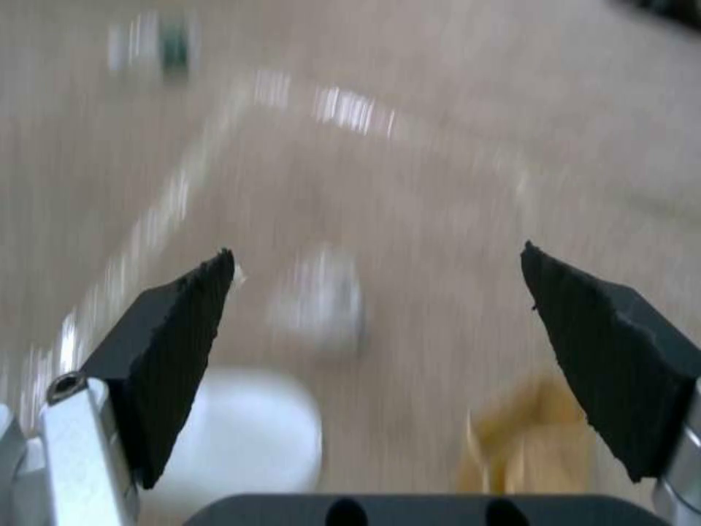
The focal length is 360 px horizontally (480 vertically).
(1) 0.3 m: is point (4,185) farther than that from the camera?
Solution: Yes
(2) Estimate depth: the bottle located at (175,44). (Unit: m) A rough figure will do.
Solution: 0.74 m
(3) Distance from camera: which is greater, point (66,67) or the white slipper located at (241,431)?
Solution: Point (66,67)
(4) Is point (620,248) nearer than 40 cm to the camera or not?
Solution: No
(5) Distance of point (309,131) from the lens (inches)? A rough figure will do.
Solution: 28 in
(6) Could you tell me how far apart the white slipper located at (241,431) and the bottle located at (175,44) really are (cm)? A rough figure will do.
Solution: 65 cm
